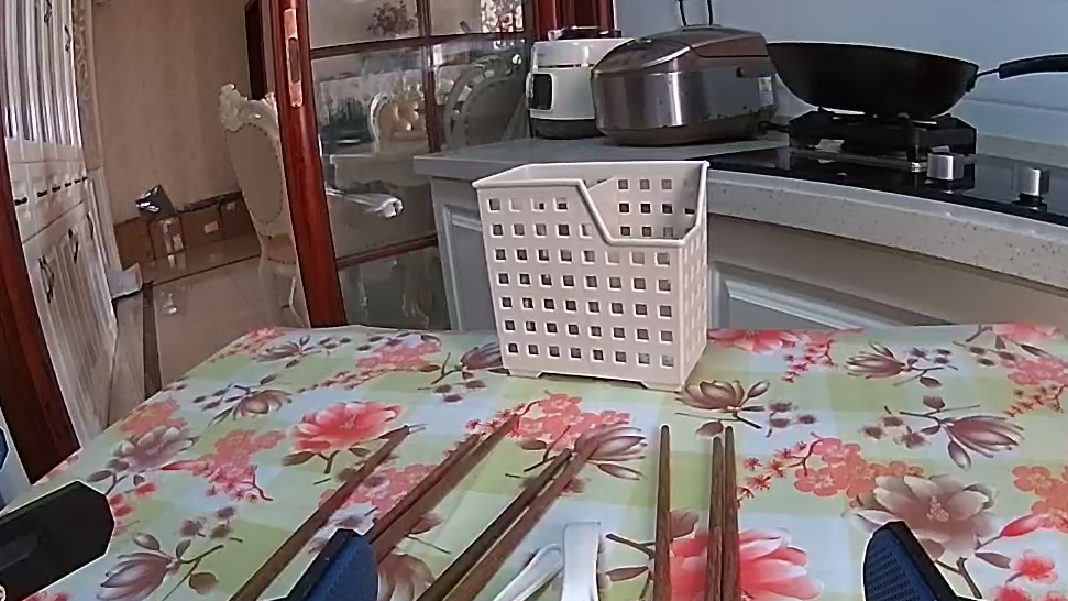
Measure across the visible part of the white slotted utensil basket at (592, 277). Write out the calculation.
Physical span: about 16.3 cm
Opposite edges: (592, 162), (595, 378)
Apparent span = sqrt((595 - 592)^2 + (378 - 162)^2) = 216 px
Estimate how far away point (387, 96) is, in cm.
145.4
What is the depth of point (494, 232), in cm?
45.8
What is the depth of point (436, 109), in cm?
155.0
